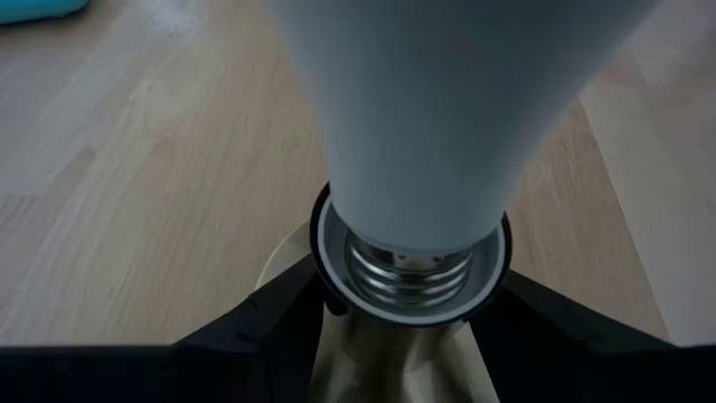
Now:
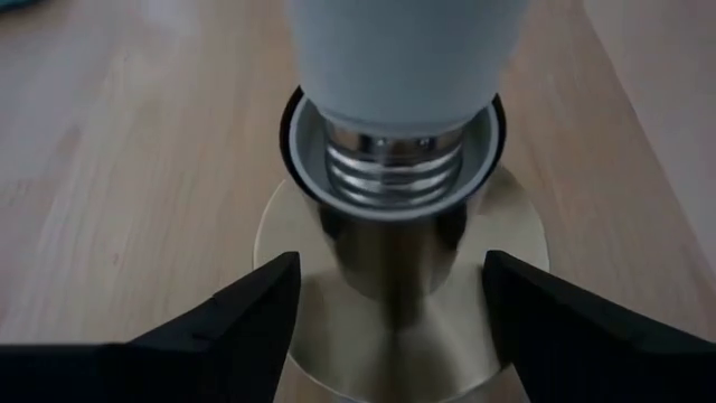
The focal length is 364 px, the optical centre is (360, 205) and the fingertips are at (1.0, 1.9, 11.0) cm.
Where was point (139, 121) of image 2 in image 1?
[153, 153]
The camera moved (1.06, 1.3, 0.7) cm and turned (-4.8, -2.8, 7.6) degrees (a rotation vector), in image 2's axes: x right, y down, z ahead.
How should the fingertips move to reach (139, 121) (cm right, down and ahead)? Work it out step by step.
In image 1: (153, 153)
Lens distortion: small
With the camera's turn undone = (153, 153) rotated by (4.8, 2.8, -7.6) degrees = (167, 150)
Shift in y = 150 - 121 = 29 px
Pixels from centre = 150 - 205 = -55 px
Depth = (focal length · move down - pixels from centre · move ahead) / shift = (364 · 1.3 - (-55) · 0.7) / 29 = (473.2 - (-38.5)) / 29 = 511.7 / 29 = 17.6 cm
Right of the camera ≈ -10.8 cm
Down from the camera ≈ -4.1 cm
From the fingertips = (right, down, depth) - fingertips = (-10.8, -4.1, 17.6) - (1.0, 1.9, 11.0) = (-11.8, -6.0, 6.6) cm
Between the fingers? no
